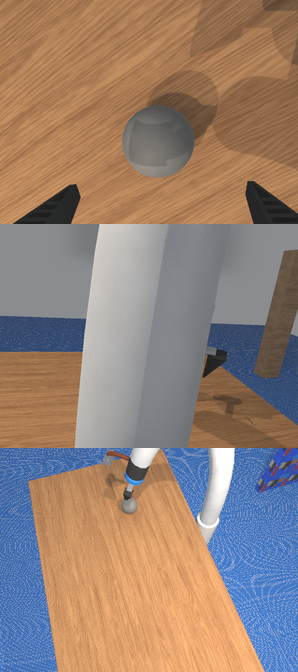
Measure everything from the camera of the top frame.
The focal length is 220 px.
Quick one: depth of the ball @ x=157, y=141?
approximately 0.173 m
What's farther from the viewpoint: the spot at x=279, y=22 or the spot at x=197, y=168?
the spot at x=197, y=168
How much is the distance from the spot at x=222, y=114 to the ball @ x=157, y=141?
approximately 0.088 m
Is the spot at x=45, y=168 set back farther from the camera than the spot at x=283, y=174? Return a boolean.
true
